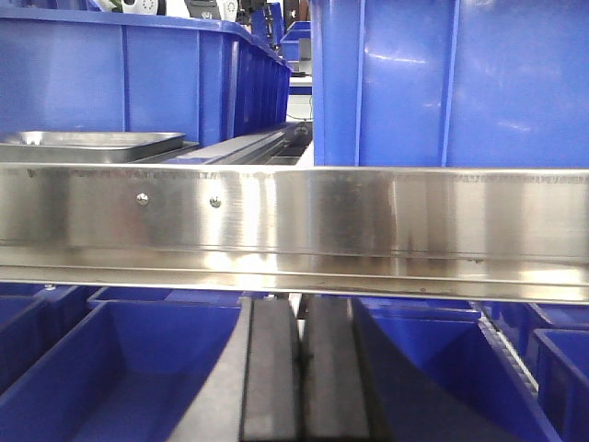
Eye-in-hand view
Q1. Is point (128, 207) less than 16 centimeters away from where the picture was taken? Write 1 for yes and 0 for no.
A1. 0

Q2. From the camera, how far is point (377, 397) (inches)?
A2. 3 inches

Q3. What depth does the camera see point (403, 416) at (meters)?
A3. 0.07 meters

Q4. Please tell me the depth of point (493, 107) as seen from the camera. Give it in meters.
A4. 0.34 meters

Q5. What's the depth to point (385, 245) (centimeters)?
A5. 32 centimeters

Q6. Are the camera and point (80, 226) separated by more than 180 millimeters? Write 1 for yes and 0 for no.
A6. 1

